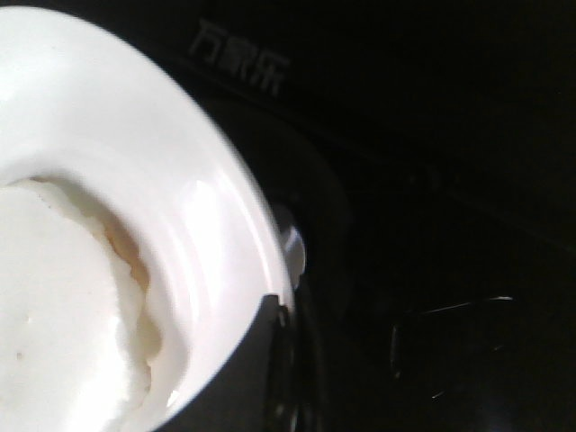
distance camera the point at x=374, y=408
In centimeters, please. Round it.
6 cm
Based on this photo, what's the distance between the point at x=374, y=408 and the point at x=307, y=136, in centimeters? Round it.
13 cm
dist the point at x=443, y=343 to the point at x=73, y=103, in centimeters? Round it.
16 cm
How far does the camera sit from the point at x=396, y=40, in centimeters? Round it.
17 cm
